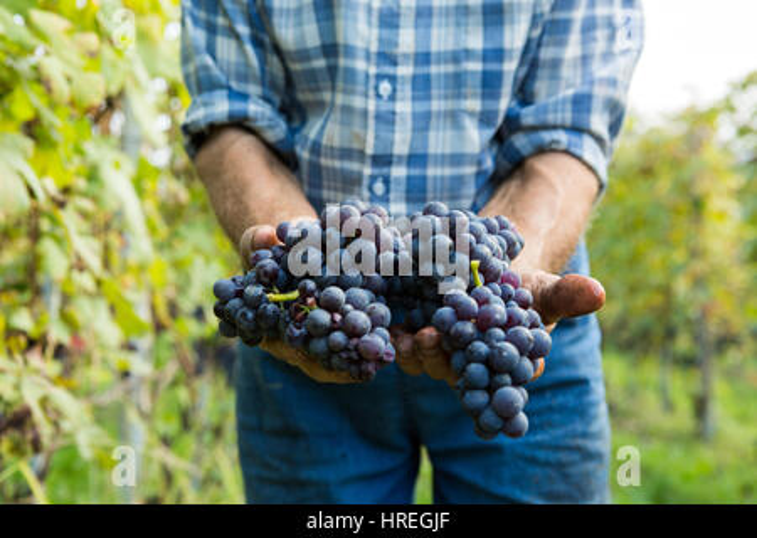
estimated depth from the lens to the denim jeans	1083mm
